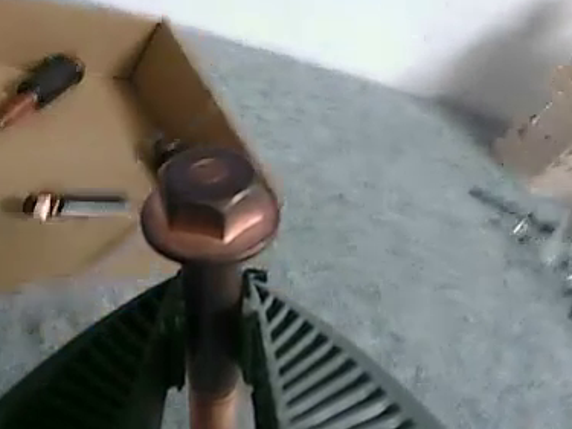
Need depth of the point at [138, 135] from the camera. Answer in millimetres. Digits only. 392
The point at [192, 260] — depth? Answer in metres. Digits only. 0.100
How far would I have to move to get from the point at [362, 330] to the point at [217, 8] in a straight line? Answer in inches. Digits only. 10.6
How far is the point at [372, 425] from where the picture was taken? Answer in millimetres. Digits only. 86
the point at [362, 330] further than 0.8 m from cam Nope.
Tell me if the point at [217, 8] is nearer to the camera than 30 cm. Nope.
